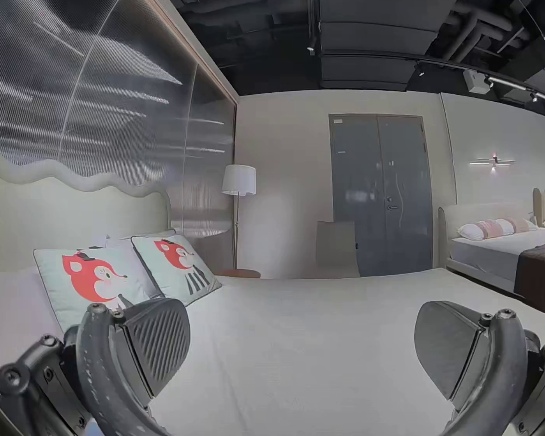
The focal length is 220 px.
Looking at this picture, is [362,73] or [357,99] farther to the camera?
[357,99]

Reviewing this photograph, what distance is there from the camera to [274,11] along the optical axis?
79.67 inches

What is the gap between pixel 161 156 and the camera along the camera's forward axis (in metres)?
1.610

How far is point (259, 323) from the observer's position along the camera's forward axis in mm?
817

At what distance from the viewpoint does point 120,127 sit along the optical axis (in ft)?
3.752

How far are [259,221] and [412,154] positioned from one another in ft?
7.804

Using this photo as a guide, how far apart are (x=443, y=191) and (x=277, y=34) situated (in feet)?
11.678

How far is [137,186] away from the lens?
51.90 inches

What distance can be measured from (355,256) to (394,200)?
133.4 cm

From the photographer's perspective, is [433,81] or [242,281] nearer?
[242,281]

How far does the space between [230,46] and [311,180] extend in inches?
108.27

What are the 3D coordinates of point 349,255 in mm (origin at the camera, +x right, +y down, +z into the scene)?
(697, 351, 1943)

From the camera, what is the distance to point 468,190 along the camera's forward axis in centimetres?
239.7

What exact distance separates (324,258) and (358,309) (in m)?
1.160

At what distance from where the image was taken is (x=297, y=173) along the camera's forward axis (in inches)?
116.48

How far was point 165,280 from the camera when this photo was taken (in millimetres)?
960

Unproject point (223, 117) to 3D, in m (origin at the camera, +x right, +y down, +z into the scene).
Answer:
(-0.700, -1.325, 2.754)

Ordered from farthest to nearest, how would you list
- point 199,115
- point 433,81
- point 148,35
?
point 433,81 > point 199,115 > point 148,35

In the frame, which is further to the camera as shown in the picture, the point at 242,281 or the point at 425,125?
the point at 425,125

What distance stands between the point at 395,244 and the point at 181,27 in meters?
3.600

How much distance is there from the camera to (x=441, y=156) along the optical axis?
2.501 metres

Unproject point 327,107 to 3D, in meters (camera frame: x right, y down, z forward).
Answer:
(0.757, -1.600, 2.863)

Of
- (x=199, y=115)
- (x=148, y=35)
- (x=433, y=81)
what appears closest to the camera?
(x=148, y=35)
